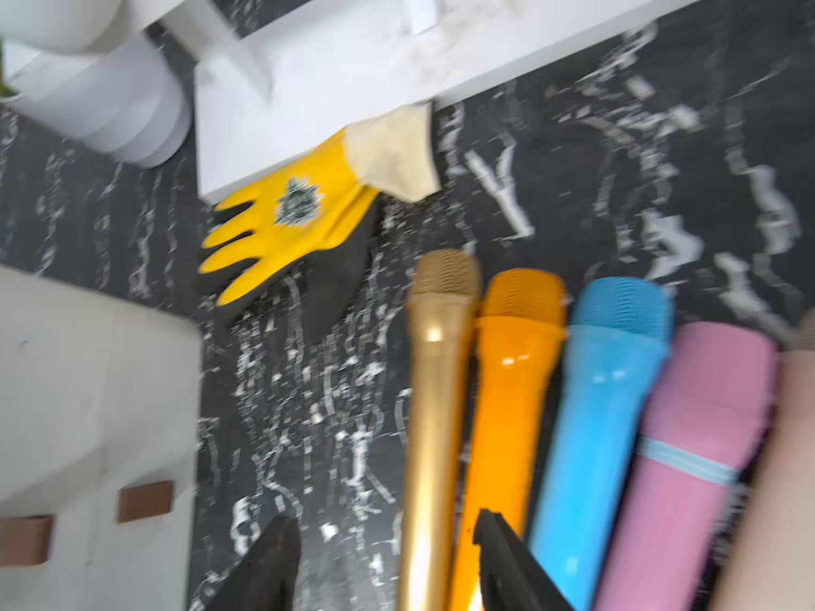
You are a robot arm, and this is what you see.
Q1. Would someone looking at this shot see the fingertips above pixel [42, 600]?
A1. Yes

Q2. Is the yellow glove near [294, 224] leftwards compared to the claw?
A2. Yes

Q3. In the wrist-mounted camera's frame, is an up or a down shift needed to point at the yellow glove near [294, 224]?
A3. Up

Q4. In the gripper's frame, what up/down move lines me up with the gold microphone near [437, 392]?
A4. Down by 4.2 cm

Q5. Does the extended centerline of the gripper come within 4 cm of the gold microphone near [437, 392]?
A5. No

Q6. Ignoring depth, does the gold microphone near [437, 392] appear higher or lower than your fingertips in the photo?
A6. Higher

